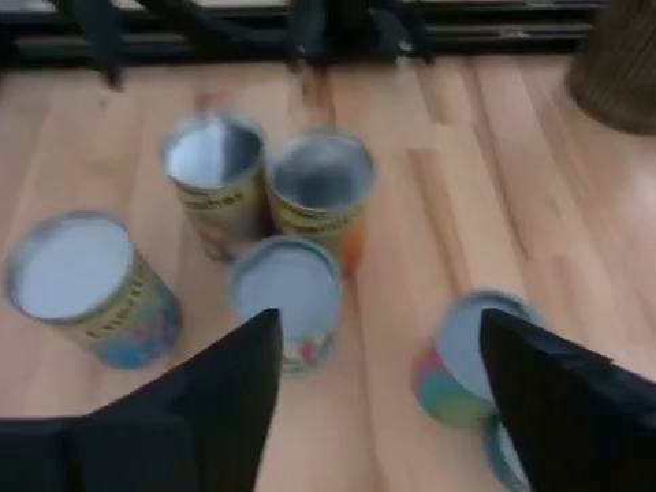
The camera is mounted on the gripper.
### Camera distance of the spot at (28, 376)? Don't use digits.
thirty-one centimetres

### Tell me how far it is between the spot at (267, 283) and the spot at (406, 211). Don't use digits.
seventeen centimetres

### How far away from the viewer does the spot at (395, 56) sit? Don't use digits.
forty-seven centimetres

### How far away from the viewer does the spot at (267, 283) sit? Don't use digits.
twenty-six centimetres

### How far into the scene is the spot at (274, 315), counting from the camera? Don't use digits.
ten centimetres

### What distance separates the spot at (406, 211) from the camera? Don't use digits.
thirty-eight centimetres

